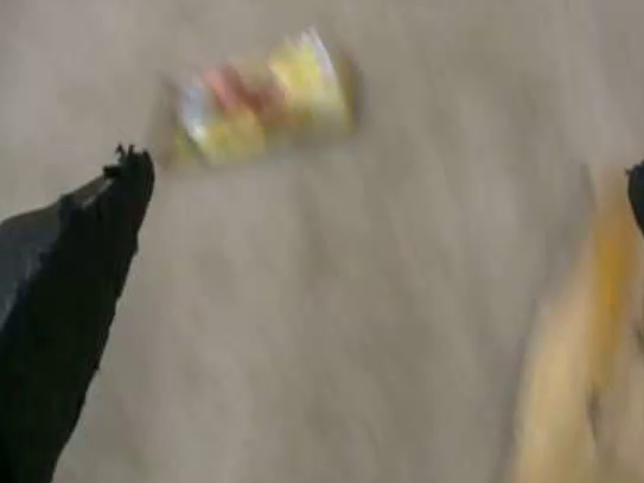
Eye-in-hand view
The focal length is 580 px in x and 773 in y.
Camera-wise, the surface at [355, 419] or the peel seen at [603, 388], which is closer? The peel seen at [603, 388]
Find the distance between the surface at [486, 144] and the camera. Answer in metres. 0.413 metres
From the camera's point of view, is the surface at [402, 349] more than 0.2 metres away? Yes
